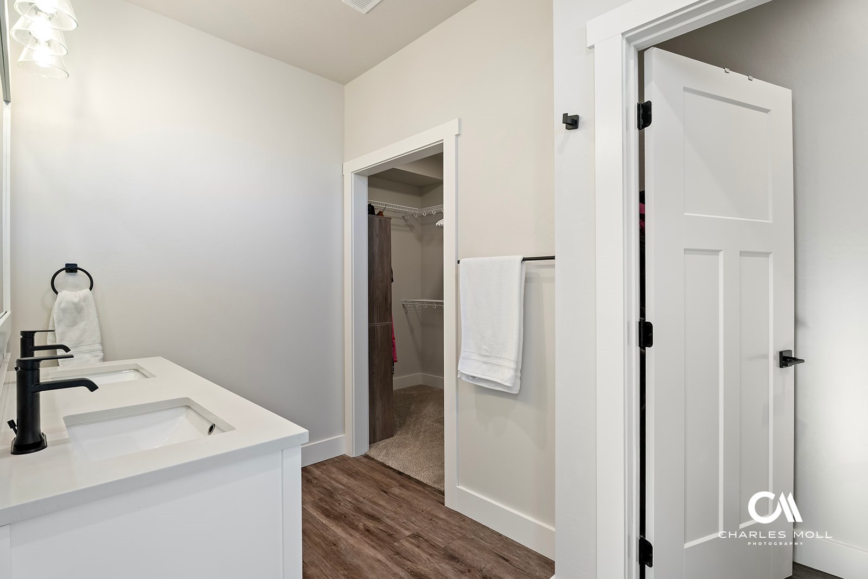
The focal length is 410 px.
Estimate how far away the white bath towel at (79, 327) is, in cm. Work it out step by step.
Edge pixels: (76, 290), (76, 364)
Physical size ≈ 35.0 cm
Apparent size = 364 - 290 = 74 px
Depth = focal length * physical size / apparent size = 410 * 35.0 / 74 = 193.9 cm
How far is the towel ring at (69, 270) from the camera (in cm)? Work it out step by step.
Edge pixels: (50, 279), (93, 279)
Physical size ≈ 20.5 cm
Apparent size = 93 - 50 = 43 px
Depth = focal length * physical size / apparent size = 410 * 20.5 / 43 = 195.5 cm
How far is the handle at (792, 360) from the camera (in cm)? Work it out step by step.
Edge pixels: (778, 360), (804, 360)
Physical size ≈ 10.5 cm
Apparent size = 804 - 778 = 26 px
Depth = focal length * physical size / apparent size = 410 * 10.5 / 26 = 165.6 cm
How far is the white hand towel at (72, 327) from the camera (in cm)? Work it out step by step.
Edge pixels: (75, 291), (75, 364)
Physical size ≈ 34.9 cm
Apparent size = 364 - 291 = 73 px
Depth = focal length * physical size / apparent size = 410 * 34.9 / 73 = 196.0 cm
